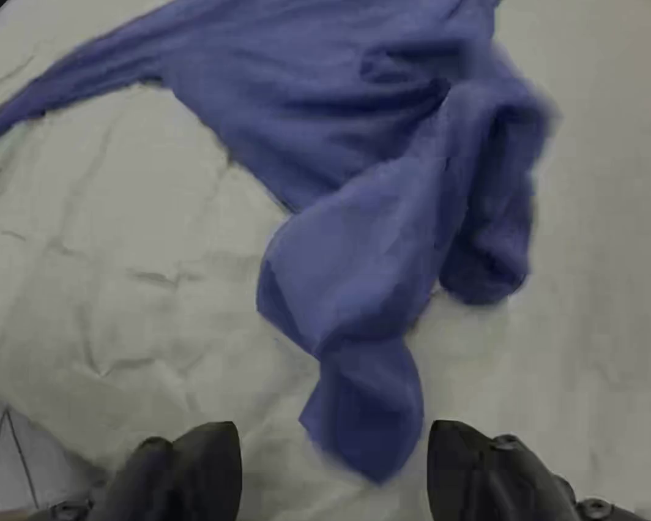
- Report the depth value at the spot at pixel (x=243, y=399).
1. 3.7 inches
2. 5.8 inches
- 2.
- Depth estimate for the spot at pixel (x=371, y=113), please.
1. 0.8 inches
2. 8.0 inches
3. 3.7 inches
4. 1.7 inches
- 2.
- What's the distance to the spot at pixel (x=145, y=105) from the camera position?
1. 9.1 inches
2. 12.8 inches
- 1.
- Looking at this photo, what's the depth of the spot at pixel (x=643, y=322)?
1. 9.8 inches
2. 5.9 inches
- 2.
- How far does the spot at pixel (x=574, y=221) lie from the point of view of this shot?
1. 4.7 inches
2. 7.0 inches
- 2.
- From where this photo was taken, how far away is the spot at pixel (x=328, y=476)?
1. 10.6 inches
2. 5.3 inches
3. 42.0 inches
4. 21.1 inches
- 2.
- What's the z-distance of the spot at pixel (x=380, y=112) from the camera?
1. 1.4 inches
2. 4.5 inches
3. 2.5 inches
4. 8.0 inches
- 4.
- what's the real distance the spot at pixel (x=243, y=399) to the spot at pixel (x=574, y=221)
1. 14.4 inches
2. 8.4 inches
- 2.
